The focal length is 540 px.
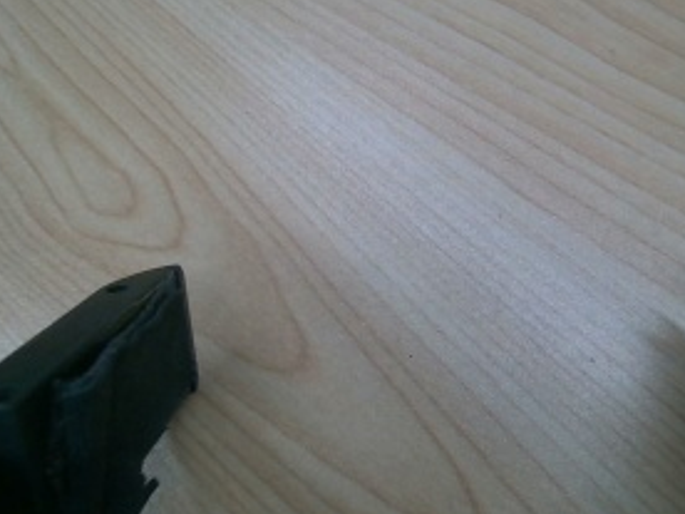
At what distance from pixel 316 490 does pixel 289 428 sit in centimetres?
1.1

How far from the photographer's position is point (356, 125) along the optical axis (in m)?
0.121

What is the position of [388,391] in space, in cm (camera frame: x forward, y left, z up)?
(9.6, -0.8, -2.4)

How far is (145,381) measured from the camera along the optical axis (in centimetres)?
7.3

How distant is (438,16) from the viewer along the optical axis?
0.134 meters

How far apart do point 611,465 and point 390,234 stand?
0.189 ft

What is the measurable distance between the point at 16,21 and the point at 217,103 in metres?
0.062

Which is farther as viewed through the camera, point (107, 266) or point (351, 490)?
point (107, 266)

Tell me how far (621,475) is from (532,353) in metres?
0.024

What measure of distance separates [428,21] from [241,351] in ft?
0.301

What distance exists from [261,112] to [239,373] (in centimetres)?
5.9

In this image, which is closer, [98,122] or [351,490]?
[351,490]

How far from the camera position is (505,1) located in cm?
13.4

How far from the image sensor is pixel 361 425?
9.4cm

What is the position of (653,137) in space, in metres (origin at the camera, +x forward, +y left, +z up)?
(0.112, -0.069, 0.026)

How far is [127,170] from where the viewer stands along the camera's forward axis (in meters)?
0.122

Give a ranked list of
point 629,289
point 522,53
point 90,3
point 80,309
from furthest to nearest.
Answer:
1. point 90,3
2. point 522,53
3. point 629,289
4. point 80,309

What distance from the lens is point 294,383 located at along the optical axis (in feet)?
0.325

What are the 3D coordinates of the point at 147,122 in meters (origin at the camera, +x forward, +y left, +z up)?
(0.127, 0.044, 0.031)

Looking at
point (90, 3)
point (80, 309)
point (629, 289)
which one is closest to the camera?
point (80, 309)

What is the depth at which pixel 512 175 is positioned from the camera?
4.39 inches

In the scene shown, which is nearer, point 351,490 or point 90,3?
point 351,490

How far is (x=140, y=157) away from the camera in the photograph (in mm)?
124
